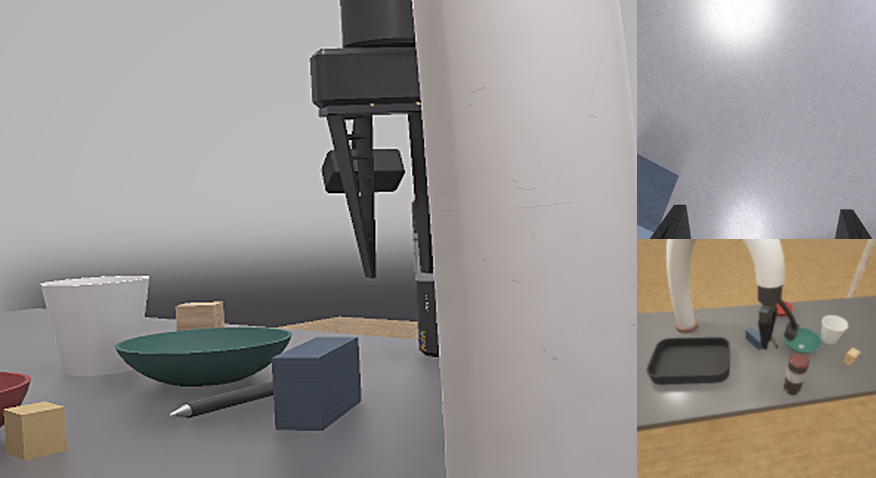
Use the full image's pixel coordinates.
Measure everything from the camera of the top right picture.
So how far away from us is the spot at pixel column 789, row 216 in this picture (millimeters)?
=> 184 millimeters.
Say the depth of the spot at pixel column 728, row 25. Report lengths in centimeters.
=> 14.2 centimeters.
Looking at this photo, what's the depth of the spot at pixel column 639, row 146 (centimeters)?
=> 16.7 centimeters.
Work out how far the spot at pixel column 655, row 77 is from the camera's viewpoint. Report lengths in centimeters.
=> 15.2 centimeters.
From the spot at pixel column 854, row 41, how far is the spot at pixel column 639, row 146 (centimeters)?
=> 11.2 centimeters.
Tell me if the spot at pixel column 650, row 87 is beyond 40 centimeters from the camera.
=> No.
